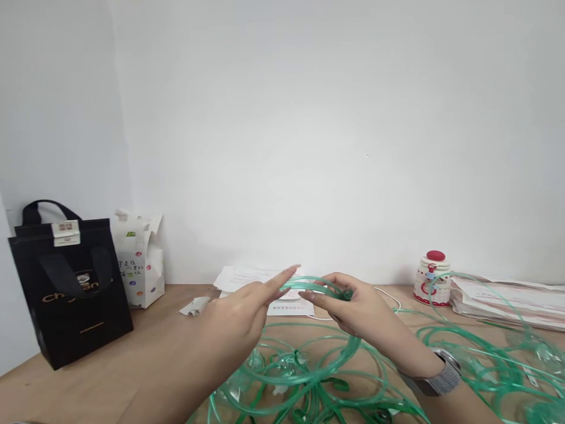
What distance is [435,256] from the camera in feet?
1.579

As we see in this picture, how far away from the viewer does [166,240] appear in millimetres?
613

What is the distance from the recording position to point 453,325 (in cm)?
40.8

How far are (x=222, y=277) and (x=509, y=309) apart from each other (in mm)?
683

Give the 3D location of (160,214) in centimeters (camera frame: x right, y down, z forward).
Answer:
(-37.3, 1.1, 59.5)

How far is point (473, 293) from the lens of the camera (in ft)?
1.462

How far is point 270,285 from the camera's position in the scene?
0.641 ft

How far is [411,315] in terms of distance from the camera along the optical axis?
455 millimetres

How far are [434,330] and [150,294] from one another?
2.250 ft

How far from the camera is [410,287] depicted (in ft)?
1.951

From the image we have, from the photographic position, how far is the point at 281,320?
1.447 feet

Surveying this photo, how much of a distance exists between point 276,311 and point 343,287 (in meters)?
0.323

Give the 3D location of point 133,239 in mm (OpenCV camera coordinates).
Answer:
(-386, 94, 505)

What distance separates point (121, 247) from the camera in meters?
0.498

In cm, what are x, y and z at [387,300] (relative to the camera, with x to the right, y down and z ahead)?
(29.4, 32.5, 51.4)
